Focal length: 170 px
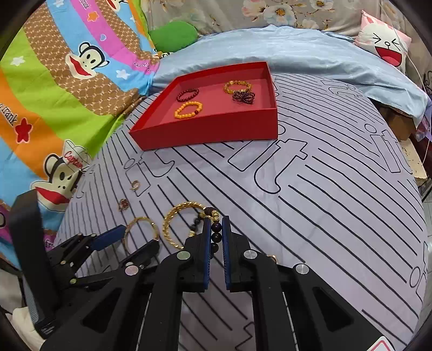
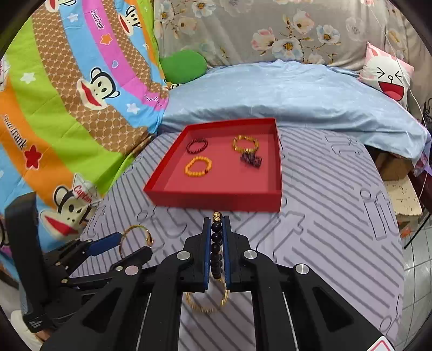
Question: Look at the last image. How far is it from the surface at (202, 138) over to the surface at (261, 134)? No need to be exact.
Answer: 0.16 meters

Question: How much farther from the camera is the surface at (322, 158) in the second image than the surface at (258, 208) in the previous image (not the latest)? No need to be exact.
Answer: 0.13 meters

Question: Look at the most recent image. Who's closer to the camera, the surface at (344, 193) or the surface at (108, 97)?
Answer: the surface at (344, 193)

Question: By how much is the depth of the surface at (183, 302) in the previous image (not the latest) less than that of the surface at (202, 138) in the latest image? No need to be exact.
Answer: 0.33 meters

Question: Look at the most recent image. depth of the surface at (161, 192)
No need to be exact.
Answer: 0.28 meters

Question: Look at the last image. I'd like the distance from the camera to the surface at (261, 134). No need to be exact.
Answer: 0.41 meters

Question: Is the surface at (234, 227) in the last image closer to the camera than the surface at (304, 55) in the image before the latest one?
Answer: yes

